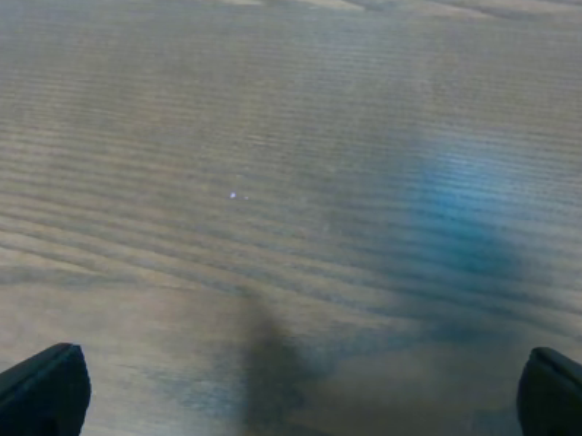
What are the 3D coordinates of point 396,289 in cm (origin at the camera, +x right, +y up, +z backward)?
(4.3, -2.9, -19.3)

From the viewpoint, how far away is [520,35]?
252mm

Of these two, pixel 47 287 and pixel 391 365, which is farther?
pixel 47 287

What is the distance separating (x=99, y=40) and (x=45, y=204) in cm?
11.4

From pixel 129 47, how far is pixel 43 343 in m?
0.171

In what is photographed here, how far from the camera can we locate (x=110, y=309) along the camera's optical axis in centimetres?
20.0

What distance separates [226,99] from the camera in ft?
0.818

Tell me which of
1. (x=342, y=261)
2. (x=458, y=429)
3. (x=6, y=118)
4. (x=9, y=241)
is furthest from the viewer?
(x=6, y=118)

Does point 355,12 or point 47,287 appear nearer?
point 47,287

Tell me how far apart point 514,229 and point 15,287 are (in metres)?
0.217

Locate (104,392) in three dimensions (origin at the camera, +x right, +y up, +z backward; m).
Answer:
(-0.072, -0.067, -0.184)

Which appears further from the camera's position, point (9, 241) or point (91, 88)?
point (91, 88)

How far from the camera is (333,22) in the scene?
0.887ft

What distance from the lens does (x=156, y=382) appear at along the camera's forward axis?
0.604 feet

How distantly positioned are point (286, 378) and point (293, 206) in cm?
7.4

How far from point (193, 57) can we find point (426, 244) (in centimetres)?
16.6

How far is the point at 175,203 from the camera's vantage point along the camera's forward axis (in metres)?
0.221

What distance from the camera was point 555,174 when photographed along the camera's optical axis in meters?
0.210

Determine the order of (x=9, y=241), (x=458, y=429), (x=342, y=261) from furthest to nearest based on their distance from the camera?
(x=9, y=241), (x=342, y=261), (x=458, y=429)

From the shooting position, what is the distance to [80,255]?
0.699ft

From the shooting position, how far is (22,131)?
0.826ft

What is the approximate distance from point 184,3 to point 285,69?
0.291 feet

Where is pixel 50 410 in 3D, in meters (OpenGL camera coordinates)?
(-0.042, -0.034, -0.085)
